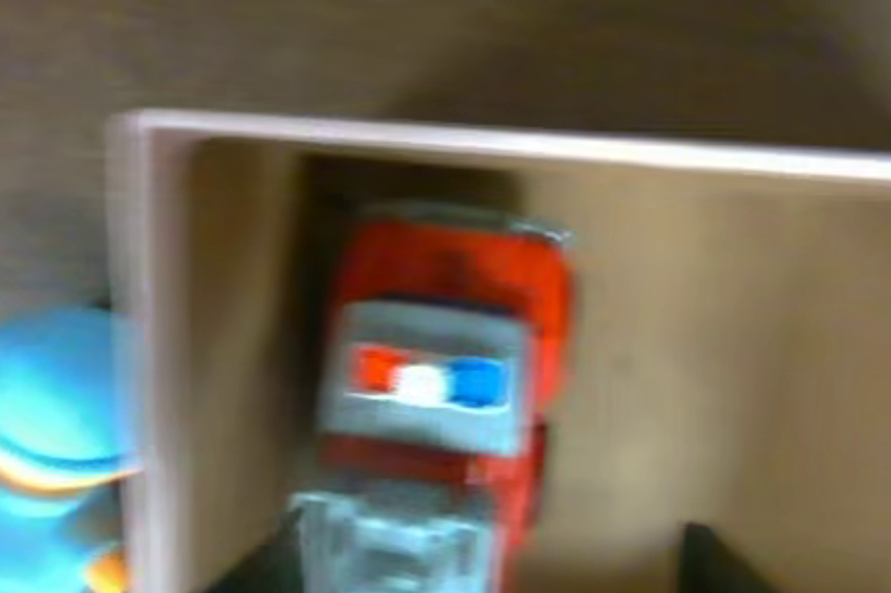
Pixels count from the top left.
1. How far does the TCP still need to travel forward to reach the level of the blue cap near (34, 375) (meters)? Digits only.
0.075
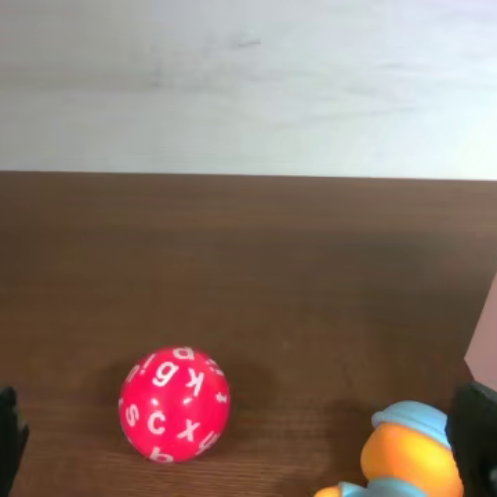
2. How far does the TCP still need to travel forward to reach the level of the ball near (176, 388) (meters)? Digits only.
0.112
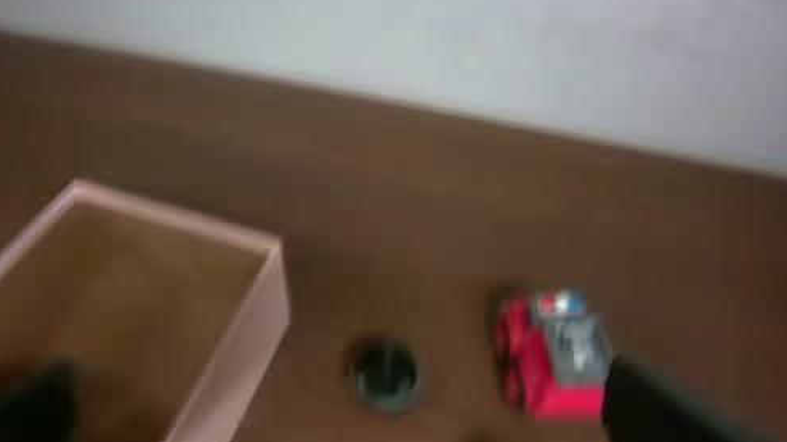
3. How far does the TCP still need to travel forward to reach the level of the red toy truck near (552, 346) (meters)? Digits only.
0.205
